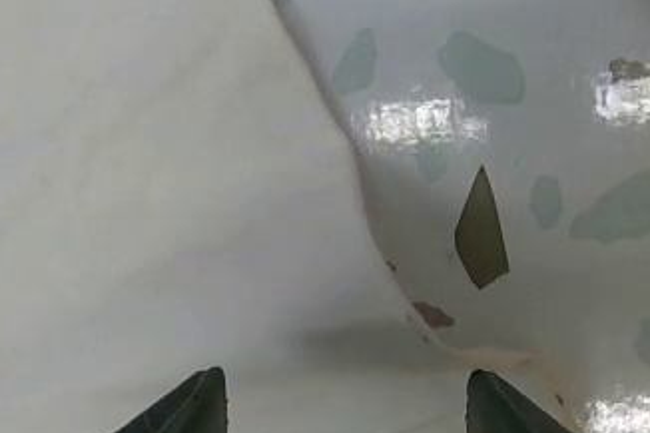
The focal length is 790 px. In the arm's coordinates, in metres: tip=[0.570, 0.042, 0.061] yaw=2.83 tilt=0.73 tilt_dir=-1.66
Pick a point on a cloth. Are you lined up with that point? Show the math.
Cloth: pixel (26, 174)
Where the gripper would land if lowered straight down: (379, 341)
Gap right in the image ≈ -0.089 m
Gap up in the image ≈ 0.039 m
Image right, in the arm's axes = (cos(yaw), sin(yaw)) = (cos(2.83), sin(2.83)) = (-0.952, 0.307)
Image up, in the arm's axes = (-sin(yaw), cos(yaw)) = (-0.307, -0.952)
Move = gap right × image right + gap up × image up = -0.089 × (-0.952, 0.307) + 0.039 × (-0.307, -0.952) = (0.073, -0.064) m
Target = tip + move = (0.570, 0.042) + (0.073, -0.064) = (0.643, -0.022) m
Distance to move = √(0.073² + (-0.064)²) = 0.097 m
Lined up (within 0.02 m)? 0.097 ≥ 0.02, so no
